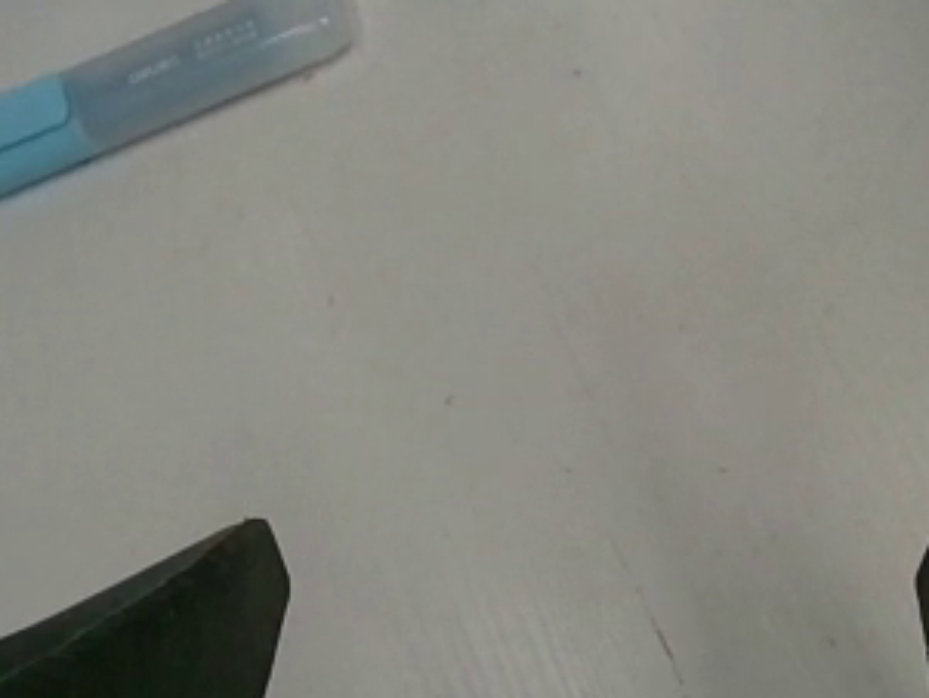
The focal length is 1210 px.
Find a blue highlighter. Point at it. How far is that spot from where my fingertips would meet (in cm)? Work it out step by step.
Where the fingertips would meet: at (598, 561), depth ≈ 14.9 cm
Blue highlighter: at (63, 121), depth ≈ 30.7 cm
Ahead = object depth - fingertip depth = 30.7 - 14.9 = 15.8 cm
Right of the fingertips ≈ -14.3 cm
Down from the fingertips ≈ -9.4 cm
Distance = √(ahead² + right² + down²) = √(15.8² + (-14.3)² + (-9.4)²) = 23.3 cm
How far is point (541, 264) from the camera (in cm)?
29.2
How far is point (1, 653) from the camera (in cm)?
10.1
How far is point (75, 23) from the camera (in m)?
0.33
